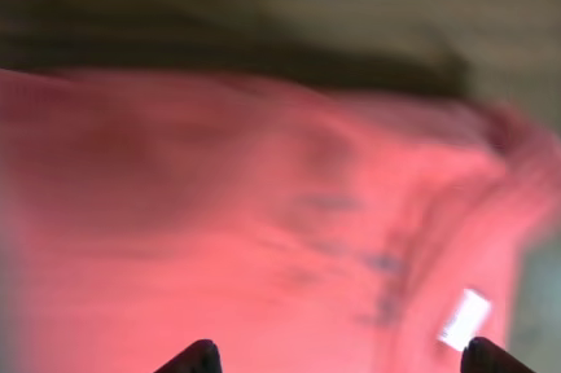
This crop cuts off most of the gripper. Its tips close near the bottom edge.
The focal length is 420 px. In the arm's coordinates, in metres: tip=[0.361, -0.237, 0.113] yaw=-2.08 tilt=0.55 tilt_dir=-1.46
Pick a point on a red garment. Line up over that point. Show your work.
Red garment: at (275, 218)
Spot straight below the gripper: (228, 249)
Gap right in the image ~ 0.023 m
Gap up in the image ~ 0.015 m
Image right, in the arm's axes = (cos(yaw), sin(yaw)) = (cos(-2.08), sin(-2.08)) = (-0.487, -0.873)
Image up, in the arm's axes = (-sin(yaw), cos(yaw)) = (0.873, -0.487)
Move = gap right * image right + gap up * image up = 0.023 * (-0.487, -0.873) + 0.015 * (0.873, -0.487) = (0.002, -0.027) m
Goal = tip + move = (0.361, -0.237) + (0.002, -0.027) = (0.363, -0.264) m
Distance to move = sqrt(0.002**2 + (-0.027)**2) = 0.027 m
Lined up before moving (within 0.02 m)? 0.027 >= 0.02, so no
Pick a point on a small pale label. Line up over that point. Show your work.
Small pale label: at (470, 315)
Spot straight below the gripper: (228, 249)
Gap right in the image ~ 0.121 m
Gap up in the image ~ -0.040 m
Image right, in the arm's axes = (cos(yaw), sin(yaw)) = (cos(-2.08), sin(-2.08)) = (-0.487, -0.873)
Image up, in the arm's axes = (-sin(yaw), cos(yaw)) = (0.873, -0.487)
Move = gap right * image right + gap up * image up = 0.121 * (-0.487, -0.873) + (-0.040) * (0.873, -0.487) = (-0.094, -0.086) m
Goal = tip + move = (0.361, -0.237) + (-0.094, -0.086) = (0.267, -0.323) m
Distance to move = sqrt((-0.094)**2 + (-0.086)**2) = 0.127 m
Lined up before moving (within 0.02 m)? 0.127 >= 0.02, so no
